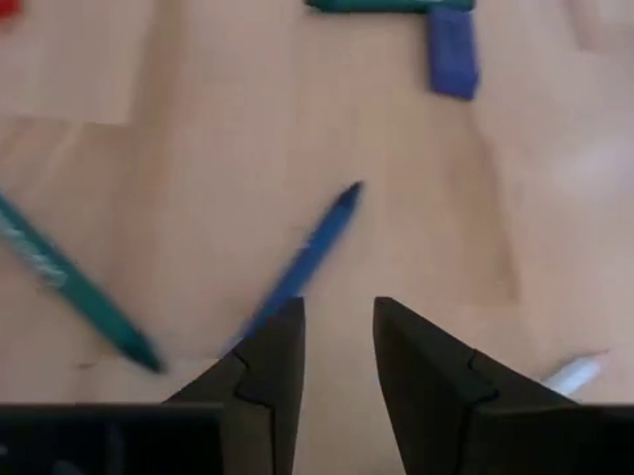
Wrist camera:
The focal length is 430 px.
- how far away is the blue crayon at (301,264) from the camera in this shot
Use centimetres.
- approximately 13.4cm
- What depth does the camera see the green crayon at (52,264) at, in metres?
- approximately 0.116m
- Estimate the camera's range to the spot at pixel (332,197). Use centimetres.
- approximately 15.2cm
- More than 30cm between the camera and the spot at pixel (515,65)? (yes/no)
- no
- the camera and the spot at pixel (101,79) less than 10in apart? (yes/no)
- yes
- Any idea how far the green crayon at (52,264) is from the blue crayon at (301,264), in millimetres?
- approximately 71mm
